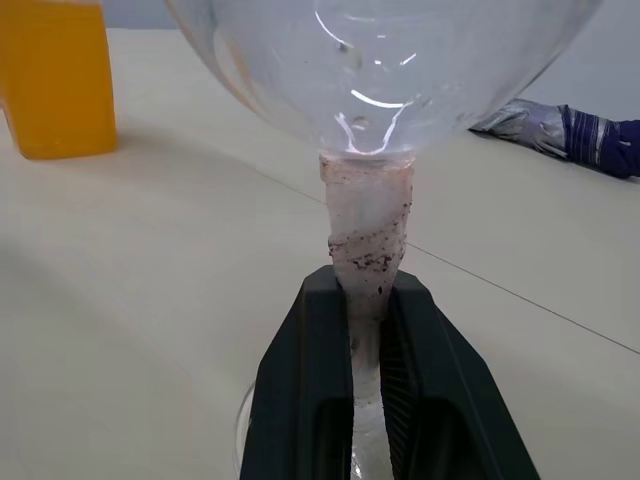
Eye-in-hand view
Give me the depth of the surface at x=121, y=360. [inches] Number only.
5.1
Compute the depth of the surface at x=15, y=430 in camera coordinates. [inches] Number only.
4.1
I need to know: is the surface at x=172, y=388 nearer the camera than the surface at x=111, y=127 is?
yes
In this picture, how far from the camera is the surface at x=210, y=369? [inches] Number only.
5.2
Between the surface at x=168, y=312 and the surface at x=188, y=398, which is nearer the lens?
surface at x=188, y=398
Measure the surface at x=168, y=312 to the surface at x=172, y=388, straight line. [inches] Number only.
1.4
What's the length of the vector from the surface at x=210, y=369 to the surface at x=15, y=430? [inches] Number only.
2.1
